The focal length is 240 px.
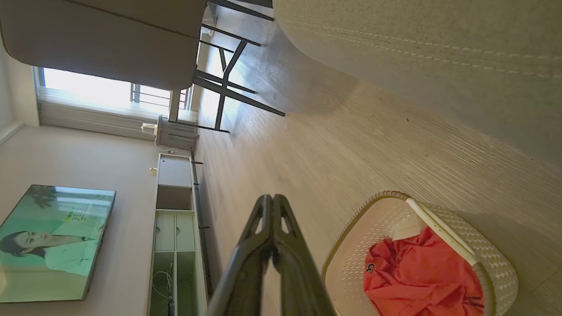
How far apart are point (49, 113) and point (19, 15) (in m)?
3.50

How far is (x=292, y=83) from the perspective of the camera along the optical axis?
1067 mm

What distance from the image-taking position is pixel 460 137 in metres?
0.45

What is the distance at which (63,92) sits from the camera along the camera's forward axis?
10.504 ft

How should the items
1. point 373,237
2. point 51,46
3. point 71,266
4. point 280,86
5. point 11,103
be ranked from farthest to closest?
point 11,103 > point 71,266 > point 280,86 > point 51,46 > point 373,237

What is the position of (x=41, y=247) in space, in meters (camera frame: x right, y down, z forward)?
(-1.924, 0.719, 1.804)

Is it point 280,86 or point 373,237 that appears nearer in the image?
point 373,237

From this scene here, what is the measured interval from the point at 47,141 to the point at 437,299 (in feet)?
13.82

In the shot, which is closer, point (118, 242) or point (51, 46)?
point (51, 46)

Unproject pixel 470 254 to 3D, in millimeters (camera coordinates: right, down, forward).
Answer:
(221, 112, 286)

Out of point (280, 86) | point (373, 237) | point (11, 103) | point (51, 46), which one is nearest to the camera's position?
point (373, 237)

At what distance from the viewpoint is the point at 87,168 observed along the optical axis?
9.120 ft

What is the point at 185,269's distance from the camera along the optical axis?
179.6 centimetres

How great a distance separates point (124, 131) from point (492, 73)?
13.859 ft

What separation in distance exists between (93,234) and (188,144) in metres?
1.85

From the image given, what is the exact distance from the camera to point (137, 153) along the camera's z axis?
10.966 feet

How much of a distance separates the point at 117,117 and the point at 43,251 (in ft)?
7.10

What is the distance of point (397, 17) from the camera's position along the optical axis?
191 mm

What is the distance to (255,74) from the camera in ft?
4.97

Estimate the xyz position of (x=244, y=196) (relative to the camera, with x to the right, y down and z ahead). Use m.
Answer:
(-0.225, 0.238, 1.486)

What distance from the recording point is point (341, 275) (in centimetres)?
51.0

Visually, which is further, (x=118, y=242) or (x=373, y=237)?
(x=118, y=242)

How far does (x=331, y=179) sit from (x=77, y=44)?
2.853 feet
